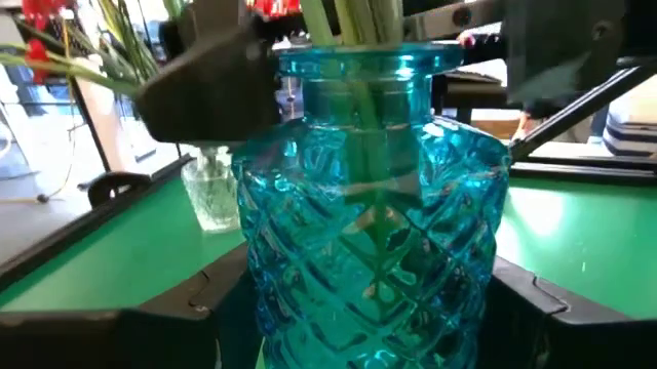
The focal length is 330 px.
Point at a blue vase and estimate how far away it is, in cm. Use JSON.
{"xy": [373, 179], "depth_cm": 5.9}
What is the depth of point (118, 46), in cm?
28.2
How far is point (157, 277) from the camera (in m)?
0.333
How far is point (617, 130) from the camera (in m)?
2.451
